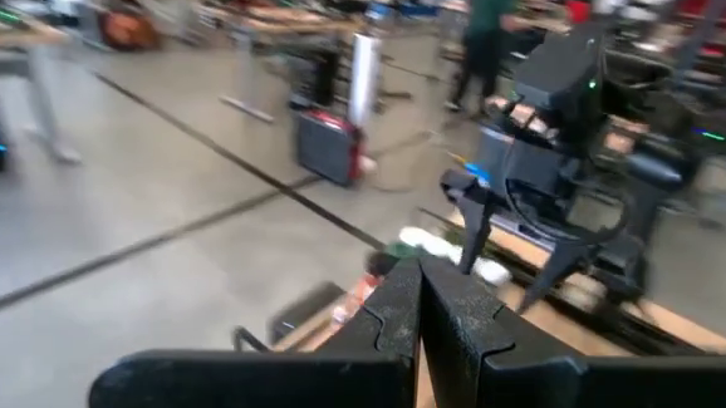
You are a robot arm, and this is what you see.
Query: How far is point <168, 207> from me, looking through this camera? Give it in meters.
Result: 2.353 m
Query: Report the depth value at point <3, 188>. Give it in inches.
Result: 91.5 in
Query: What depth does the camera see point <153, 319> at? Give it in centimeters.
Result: 166.2 cm
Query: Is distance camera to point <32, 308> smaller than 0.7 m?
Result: no
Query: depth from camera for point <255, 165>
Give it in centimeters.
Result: 292.1 cm
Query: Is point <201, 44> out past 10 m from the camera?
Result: no
